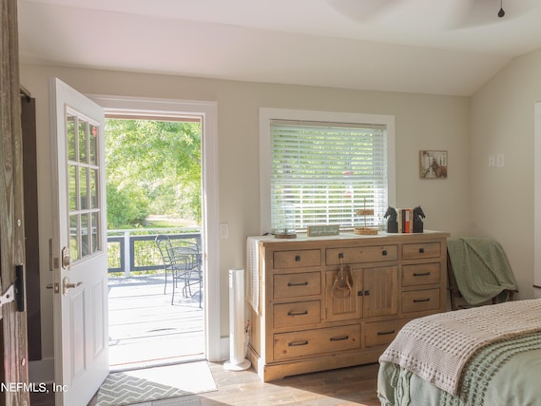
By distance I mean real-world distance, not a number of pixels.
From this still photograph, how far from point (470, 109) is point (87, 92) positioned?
11.8ft

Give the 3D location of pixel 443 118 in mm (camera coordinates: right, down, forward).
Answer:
(1748, -855, 3733)

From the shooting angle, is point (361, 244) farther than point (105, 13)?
Yes

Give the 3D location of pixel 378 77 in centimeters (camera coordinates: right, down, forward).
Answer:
(98, -113, 334)

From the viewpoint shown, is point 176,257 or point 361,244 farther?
point 176,257

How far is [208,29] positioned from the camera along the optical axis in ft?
8.64

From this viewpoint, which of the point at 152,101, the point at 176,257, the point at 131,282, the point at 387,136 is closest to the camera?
the point at 152,101

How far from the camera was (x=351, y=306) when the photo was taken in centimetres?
290

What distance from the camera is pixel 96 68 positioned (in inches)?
110

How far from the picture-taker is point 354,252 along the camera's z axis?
2901mm

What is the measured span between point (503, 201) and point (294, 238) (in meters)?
2.10

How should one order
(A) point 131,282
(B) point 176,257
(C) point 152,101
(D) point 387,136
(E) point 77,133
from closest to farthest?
1. (E) point 77,133
2. (C) point 152,101
3. (D) point 387,136
4. (B) point 176,257
5. (A) point 131,282

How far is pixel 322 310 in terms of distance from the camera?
2.83 meters

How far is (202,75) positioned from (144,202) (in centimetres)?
604

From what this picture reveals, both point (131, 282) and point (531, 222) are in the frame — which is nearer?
point (531, 222)

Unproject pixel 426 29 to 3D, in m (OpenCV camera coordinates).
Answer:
(1.17, -1.30, 2.78)

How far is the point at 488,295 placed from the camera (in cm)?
330

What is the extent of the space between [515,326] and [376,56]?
2314 millimetres

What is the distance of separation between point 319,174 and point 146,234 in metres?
4.42

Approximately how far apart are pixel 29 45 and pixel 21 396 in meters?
2.42

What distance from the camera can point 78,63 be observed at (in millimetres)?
2708

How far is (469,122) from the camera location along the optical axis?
12.5 feet

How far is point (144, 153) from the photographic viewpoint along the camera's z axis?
27.5ft
